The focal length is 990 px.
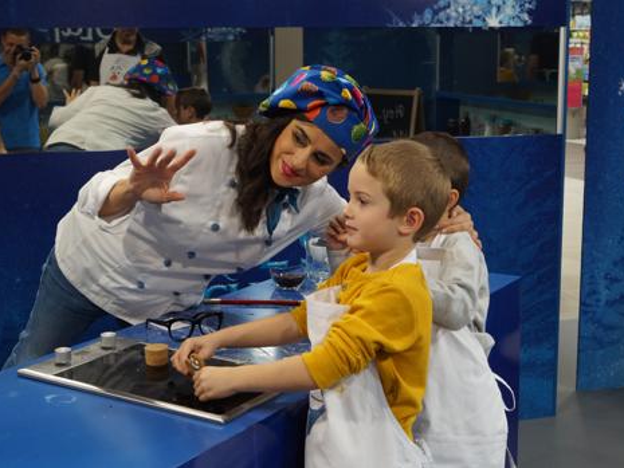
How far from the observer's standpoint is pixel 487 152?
3856mm

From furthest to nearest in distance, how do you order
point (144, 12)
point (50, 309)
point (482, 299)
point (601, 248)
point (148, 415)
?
1. point (601, 248)
2. point (144, 12)
3. point (50, 309)
4. point (482, 299)
5. point (148, 415)

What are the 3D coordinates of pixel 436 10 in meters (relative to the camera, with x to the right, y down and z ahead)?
(0.46, -0.83, 3.64)

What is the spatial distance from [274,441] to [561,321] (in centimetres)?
390

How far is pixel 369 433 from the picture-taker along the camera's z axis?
1.80 metres

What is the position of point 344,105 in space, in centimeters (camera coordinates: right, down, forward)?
(7, -29, 226)

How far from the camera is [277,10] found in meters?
3.41

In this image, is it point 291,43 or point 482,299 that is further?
point 291,43

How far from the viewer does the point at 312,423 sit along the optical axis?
1881mm

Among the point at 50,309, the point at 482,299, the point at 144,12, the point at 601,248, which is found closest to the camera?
the point at 482,299

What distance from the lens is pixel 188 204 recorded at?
2407 mm

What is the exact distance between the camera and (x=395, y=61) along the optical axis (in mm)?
3605

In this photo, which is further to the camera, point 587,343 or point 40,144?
point 587,343

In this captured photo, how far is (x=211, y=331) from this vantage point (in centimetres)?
229

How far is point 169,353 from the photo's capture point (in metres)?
2.12

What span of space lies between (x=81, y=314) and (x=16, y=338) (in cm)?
91

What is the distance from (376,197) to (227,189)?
68 cm

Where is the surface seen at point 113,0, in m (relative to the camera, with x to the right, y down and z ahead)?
(-0.64, -0.75, 3.20)

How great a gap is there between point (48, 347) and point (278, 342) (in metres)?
0.78

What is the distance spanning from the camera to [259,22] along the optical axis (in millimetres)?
3388

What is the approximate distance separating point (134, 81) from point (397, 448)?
191 centimetres

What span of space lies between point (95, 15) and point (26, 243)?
81cm

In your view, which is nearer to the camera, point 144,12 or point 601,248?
point 144,12
